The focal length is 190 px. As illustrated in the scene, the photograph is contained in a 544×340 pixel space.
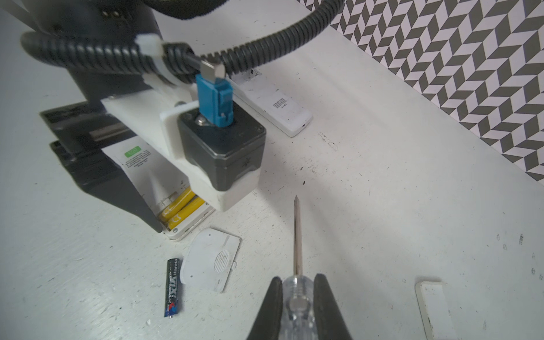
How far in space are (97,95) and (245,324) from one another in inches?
7.22

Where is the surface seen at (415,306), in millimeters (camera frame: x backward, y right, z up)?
(-177, 148, -132)

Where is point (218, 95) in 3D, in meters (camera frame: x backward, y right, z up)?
(-0.081, -0.020, 0.027)

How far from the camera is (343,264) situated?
0.195 metres

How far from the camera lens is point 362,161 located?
0.277 meters

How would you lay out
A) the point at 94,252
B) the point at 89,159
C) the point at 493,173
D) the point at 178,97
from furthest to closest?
the point at 493,173 > the point at 94,252 > the point at 89,159 > the point at 178,97

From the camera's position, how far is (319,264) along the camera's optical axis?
0.194 metres

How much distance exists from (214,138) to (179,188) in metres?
0.160

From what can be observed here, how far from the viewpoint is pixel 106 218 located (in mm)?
203

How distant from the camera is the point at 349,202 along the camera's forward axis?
0.237 metres

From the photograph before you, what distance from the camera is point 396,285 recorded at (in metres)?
0.187

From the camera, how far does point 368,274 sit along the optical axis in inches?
7.53

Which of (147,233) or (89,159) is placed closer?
(89,159)

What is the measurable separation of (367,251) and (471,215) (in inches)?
7.24

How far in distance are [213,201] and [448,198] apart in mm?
328

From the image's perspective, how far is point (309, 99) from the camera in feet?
1.115

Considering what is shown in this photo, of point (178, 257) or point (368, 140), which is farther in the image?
point (368, 140)
